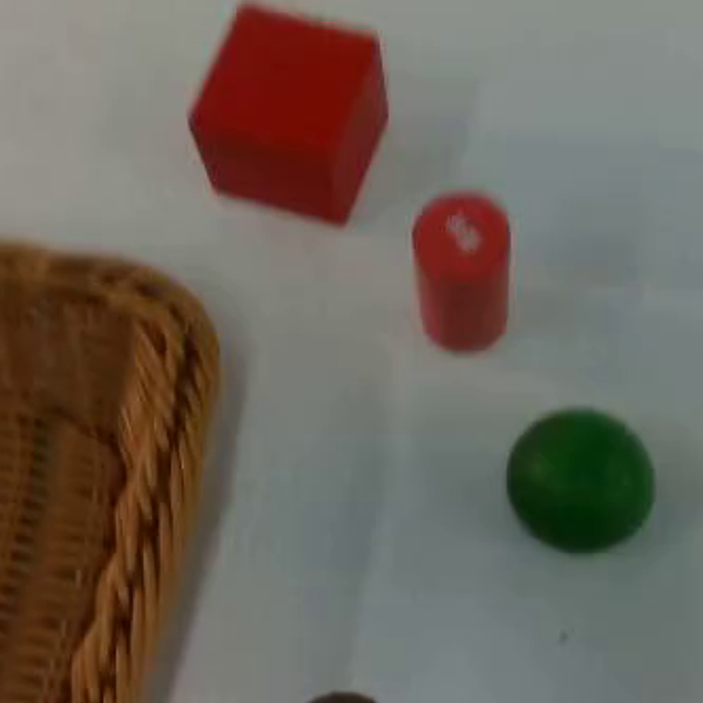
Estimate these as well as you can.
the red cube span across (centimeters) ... 6.5
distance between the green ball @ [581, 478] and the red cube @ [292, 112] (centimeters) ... 14.8
